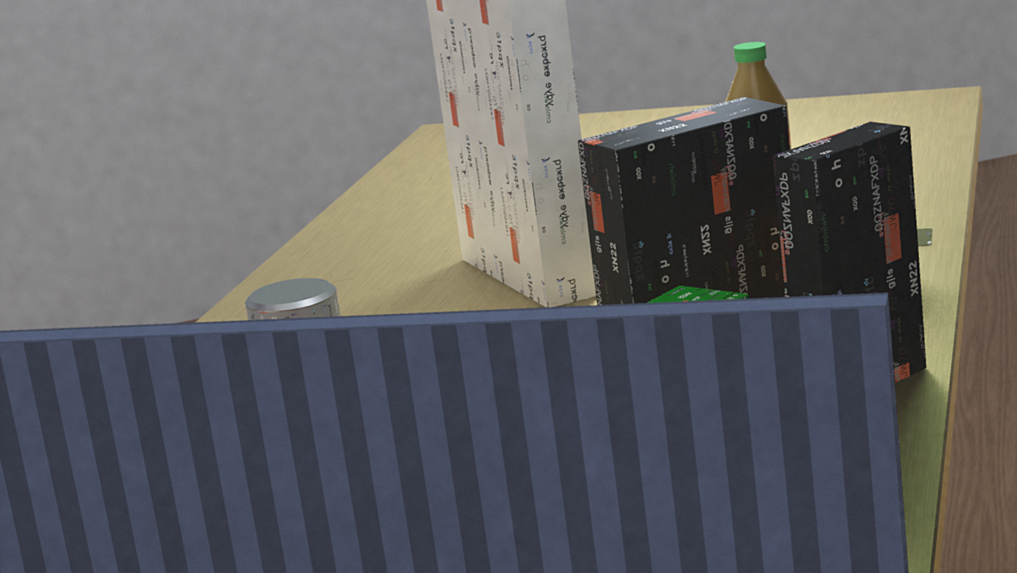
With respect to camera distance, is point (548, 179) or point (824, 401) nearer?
point (824, 401)

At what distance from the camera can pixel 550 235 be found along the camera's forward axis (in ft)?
5.934

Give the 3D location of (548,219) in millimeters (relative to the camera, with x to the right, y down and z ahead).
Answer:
(36, -60, 1804)

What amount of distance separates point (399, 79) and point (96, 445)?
3.856 m

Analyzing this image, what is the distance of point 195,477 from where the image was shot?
98.0 cm

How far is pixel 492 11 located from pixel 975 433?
2027mm

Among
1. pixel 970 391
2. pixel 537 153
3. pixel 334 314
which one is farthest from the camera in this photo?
pixel 970 391

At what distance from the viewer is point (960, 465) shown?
3428mm

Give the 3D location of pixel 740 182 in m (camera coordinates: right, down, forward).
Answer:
(0.191, -0.086, 1.641)

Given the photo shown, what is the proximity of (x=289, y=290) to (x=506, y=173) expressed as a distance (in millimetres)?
318

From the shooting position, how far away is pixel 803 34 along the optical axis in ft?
16.573

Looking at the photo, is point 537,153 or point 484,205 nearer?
point 537,153

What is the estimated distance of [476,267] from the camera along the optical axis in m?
1.978

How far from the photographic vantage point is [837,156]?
1.457 meters

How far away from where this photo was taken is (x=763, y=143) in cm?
164.4

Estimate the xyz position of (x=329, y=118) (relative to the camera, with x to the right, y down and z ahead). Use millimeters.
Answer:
(-429, -401, 4778)

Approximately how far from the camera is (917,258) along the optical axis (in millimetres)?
1532

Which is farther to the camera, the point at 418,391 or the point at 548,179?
the point at 548,179

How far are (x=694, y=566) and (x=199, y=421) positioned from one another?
249 millimetres

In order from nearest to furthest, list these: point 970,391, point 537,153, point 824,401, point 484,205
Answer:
point 824,401
point 537,153
point 484,205
point 970,391

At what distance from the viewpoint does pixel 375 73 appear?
4.781 m

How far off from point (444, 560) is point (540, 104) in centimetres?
86.8
